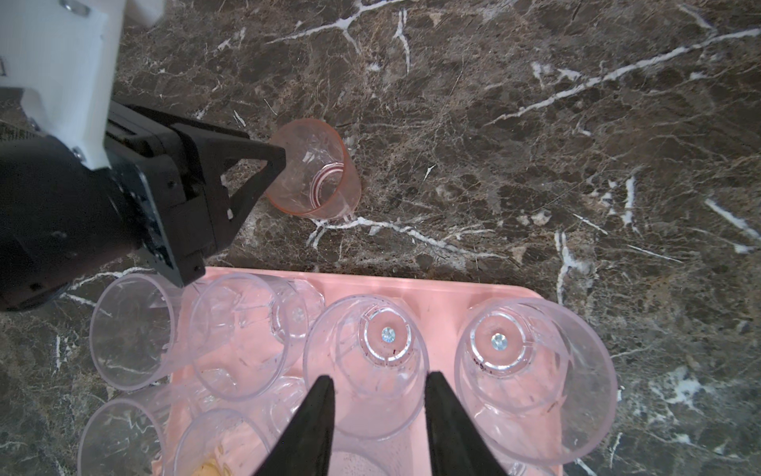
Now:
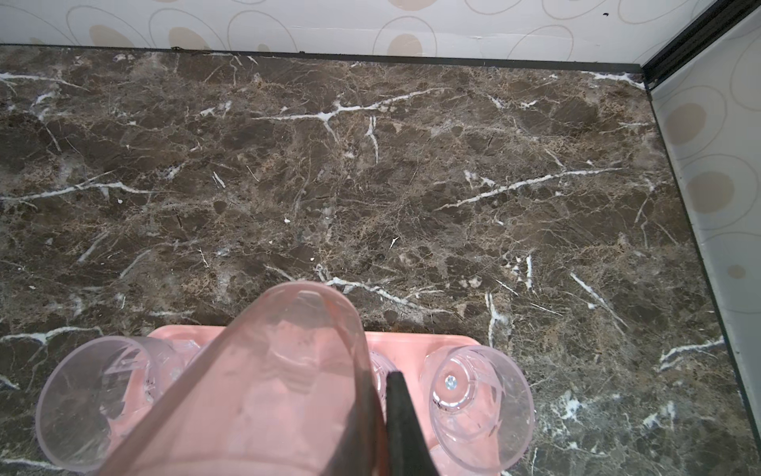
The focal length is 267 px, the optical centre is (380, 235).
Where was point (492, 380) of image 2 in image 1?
[556, 345]
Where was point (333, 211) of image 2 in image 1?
[356, 140]
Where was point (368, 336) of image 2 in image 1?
[396, 284]
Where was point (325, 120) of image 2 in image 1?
[344, 28]
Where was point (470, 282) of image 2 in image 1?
[533, 218]
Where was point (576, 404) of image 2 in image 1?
[694, 385]
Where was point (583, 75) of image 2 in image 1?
out of view
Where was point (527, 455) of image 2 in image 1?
[606, 440]
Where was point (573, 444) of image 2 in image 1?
[683, 437]
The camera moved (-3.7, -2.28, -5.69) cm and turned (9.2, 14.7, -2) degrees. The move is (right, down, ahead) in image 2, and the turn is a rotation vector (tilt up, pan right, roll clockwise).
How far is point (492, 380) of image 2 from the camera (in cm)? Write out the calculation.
Match in image 1: (556, 345)
Lens distortion: small, but non-square pixels can throw off triangulation
Estimated depth ≈ 28.4 cm
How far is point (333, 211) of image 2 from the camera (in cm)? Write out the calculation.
Match in image 1: (356, 140)
Lens distortion: small
With the camera's turn undone = (356, 140) rotated by (-9.2, -14.7, 2) degrees = (289, 180)
Shift in x = 289 − 333 = -44 px
Pixels from centre = 289 − 380 = -91 px
Depth = (focal length × move right − pixels from centre × move ahead) / shift = (267 × (-3.7) − (-91) × (-5.69)) / (-44) = (-987.9 − 517.79) / (-44) = -1505.69 / (-44) = 34.2 cm
